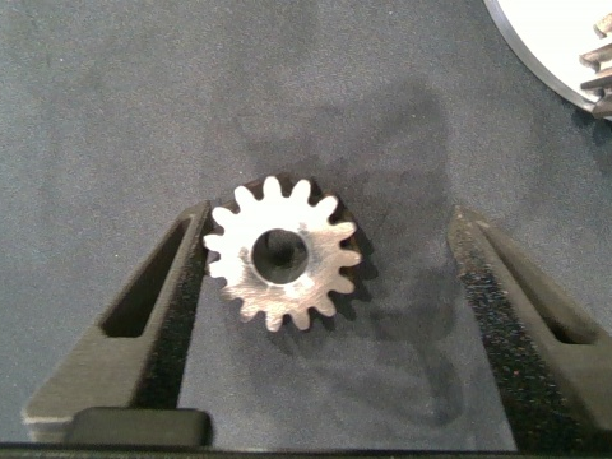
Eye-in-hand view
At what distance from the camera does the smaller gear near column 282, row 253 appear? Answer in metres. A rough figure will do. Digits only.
0.13
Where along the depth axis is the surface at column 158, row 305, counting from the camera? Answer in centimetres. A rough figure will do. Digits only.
8
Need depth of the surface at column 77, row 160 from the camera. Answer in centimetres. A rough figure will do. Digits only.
13
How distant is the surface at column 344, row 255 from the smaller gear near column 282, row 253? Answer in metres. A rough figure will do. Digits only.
0.03
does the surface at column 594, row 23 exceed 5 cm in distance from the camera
yes
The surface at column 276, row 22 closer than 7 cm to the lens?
no
